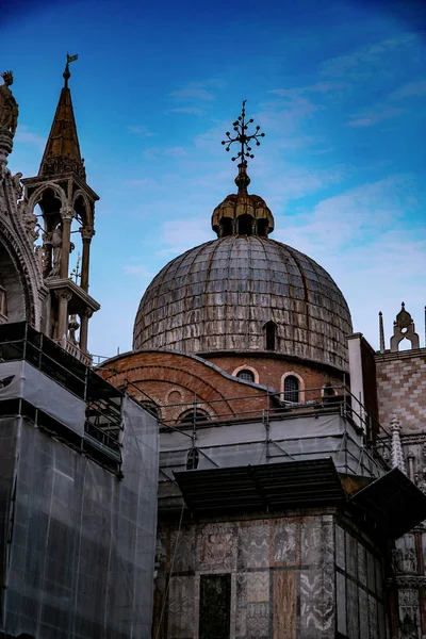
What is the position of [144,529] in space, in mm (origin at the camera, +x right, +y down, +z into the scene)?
(-1501, 4595, 26062)

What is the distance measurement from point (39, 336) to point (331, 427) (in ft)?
28.7

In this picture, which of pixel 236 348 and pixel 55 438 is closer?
pixel 55 438

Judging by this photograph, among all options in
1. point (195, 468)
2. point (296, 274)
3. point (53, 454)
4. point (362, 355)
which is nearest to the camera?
point (53, 454)

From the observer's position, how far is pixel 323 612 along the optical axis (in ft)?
84.2

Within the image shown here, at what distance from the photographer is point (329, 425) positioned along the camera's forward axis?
29375 millimetres

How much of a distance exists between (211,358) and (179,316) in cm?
280

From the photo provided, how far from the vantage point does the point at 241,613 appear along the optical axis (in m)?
26.5

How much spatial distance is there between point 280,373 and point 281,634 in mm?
16856

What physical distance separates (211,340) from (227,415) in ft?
35.7

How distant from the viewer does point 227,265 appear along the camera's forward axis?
4481 centimetres

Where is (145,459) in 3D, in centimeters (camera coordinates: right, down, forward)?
(-153, 316, 2691)

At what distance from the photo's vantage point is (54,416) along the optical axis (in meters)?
23.1

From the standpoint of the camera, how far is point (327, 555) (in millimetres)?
26250

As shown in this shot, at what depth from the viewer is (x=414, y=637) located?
29500 millimetres

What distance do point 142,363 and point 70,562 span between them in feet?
51.9

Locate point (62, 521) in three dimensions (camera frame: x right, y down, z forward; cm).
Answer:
(-285, 382, 2256)

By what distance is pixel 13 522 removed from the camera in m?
21.0

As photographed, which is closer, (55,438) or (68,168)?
(55,438)

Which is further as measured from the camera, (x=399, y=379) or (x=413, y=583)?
(x=399, y=379)

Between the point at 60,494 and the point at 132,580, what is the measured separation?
3.40 meters

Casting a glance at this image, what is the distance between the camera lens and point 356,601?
27.3m

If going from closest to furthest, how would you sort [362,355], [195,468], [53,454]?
1. [53,454]
2. [195,468]
3. [362,355]
